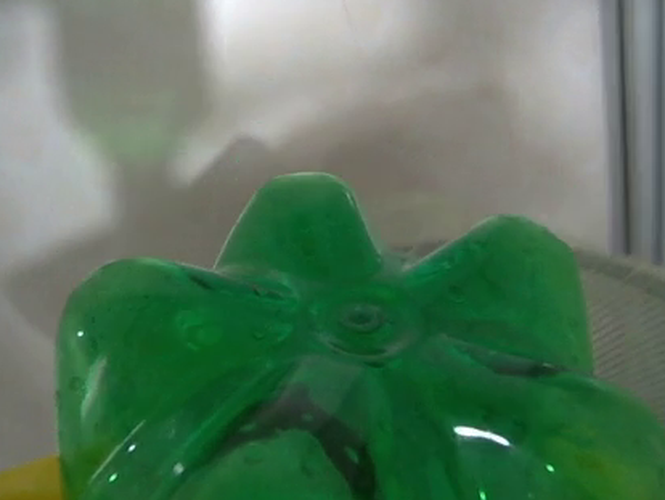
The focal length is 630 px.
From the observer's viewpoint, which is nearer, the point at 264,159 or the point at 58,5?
the point at 58,5

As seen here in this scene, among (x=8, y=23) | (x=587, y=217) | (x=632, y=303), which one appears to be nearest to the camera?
(x=632, y=303)

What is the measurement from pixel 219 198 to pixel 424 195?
13.2 centimetres

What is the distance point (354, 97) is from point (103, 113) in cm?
13.7

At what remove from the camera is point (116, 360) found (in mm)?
68

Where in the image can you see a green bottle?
(367, 407)

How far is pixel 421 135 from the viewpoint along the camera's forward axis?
38.6 cm

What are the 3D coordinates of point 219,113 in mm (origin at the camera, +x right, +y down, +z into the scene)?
(-62, -75, 345)

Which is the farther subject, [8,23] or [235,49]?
[235,49]

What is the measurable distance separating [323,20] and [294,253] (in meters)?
0.27

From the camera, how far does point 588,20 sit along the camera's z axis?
371 mm

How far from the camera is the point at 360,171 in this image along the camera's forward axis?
0.39 metres

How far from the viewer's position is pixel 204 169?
0.36 metres

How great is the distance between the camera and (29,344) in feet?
1.30

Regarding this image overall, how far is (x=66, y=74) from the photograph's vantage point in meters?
0.31

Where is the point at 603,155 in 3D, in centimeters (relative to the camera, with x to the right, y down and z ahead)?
(18.7, -6.6, 43.0)

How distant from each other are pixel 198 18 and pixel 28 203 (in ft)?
0.45

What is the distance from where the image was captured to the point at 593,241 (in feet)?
1.56
